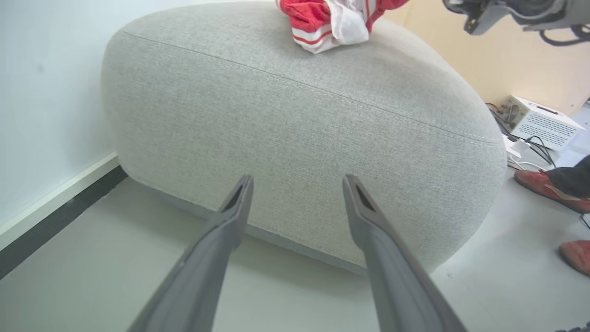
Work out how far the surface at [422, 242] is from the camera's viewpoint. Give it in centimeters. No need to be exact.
26

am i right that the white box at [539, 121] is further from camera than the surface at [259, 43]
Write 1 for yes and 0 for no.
1

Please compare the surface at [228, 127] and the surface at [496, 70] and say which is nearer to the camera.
surface at [228, 127]

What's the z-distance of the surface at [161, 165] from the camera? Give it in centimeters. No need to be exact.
30

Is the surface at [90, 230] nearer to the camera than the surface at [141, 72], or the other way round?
surface at [141, 72]

